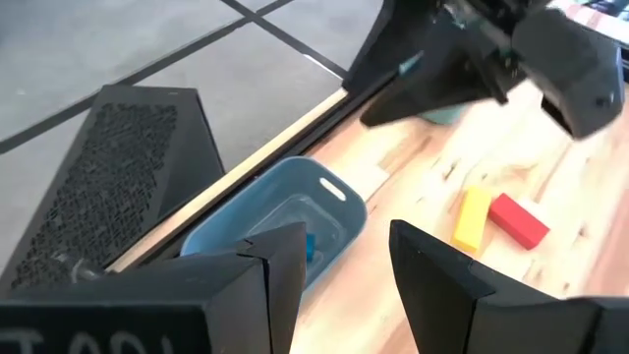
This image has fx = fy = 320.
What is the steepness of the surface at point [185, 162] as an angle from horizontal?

87°.

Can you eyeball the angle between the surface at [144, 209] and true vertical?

89°.

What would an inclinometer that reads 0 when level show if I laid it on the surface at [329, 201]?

76°.

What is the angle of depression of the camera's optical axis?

57°.

